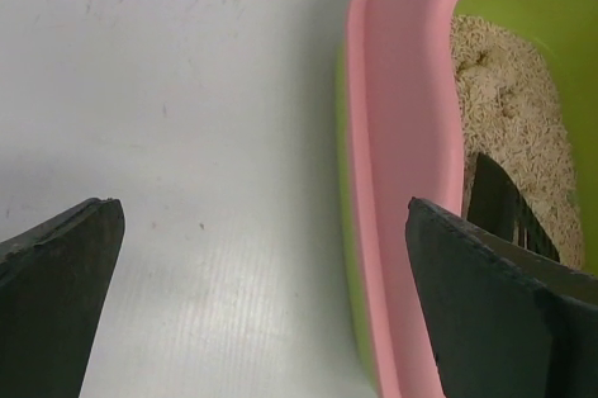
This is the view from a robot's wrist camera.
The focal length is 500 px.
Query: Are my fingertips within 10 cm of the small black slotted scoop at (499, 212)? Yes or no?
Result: no
